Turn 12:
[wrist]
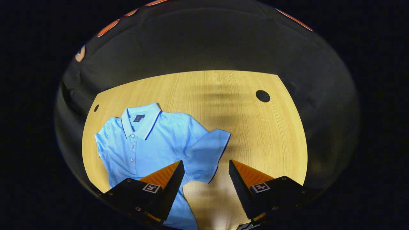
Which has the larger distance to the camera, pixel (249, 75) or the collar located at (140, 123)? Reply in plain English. The farther one is pixel (249, 75).
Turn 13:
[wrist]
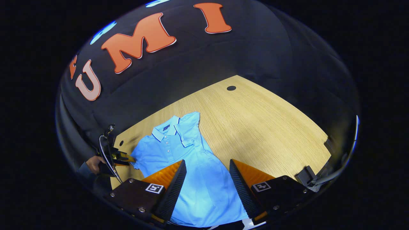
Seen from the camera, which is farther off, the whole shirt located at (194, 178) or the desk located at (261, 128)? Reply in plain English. The desk, I'd say.
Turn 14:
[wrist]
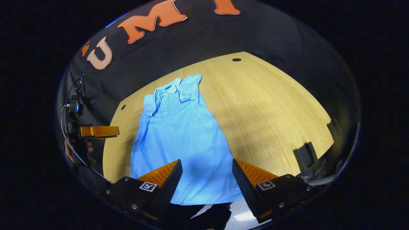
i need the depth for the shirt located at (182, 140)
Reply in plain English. Roughly 26.5 centimetres.
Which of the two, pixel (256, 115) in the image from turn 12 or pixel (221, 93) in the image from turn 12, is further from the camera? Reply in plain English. It's pixel (221, 93) in the image from turn 12.
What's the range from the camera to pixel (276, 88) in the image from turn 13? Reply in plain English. It's about 57.3 centimetres away.
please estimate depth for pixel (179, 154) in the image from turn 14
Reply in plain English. About 24.2 centimetres from the camera.
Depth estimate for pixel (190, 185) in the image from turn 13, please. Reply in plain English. Maybe 23.5 centimetres.
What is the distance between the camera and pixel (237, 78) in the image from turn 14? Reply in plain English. Looks like 35.8 centimetres.
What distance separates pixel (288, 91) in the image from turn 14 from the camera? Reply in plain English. That's 25.2 centimetres.
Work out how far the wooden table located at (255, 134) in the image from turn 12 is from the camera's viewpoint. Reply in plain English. I'd estimate 23.5 centimetres.
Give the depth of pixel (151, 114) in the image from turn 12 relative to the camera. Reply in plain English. Roughly 26.8 centimetres.
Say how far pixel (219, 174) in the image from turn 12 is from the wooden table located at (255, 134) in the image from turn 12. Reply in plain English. About 14.2 centimetres.
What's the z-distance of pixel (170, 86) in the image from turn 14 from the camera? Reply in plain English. Close to 45.4 centimetres.
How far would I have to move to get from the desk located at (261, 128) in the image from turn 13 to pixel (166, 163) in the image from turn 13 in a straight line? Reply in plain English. ~35.8 centimetres
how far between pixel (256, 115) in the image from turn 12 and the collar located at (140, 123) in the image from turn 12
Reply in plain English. Best guess: 33.5 centimetres.
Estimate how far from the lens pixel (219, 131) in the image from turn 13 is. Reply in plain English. About 35.5 centimetres.
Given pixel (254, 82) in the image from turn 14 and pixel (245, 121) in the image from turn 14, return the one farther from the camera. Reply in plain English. Farther: pixel (254, 82) in the image from turn 14
